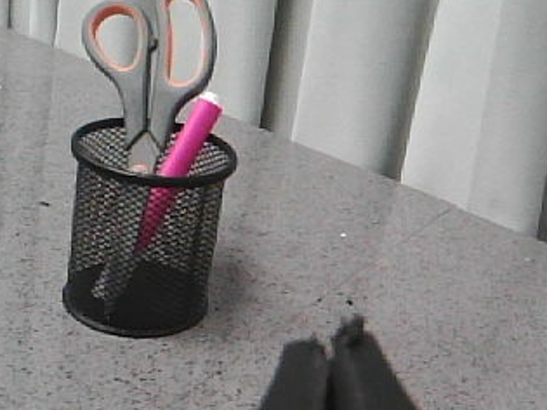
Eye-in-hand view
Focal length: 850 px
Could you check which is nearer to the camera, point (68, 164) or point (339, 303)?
Point (339, 303) is closer.
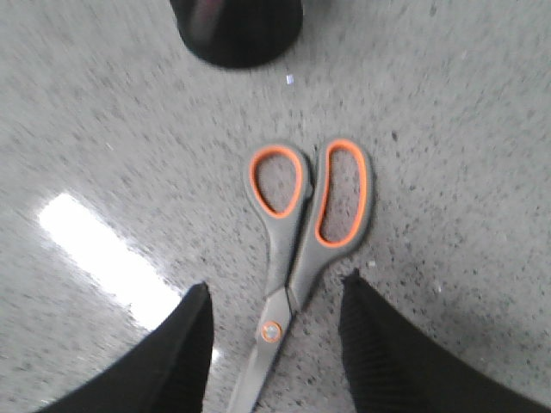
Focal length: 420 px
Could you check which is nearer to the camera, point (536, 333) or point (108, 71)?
Point (536, 333) is closer.
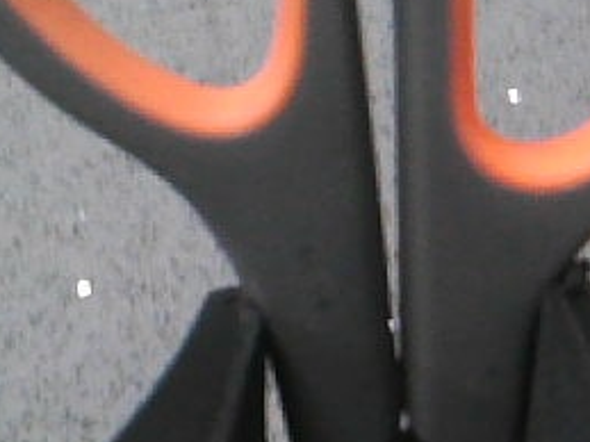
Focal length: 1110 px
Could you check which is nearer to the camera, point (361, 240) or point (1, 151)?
Point (361, 240) is closer.
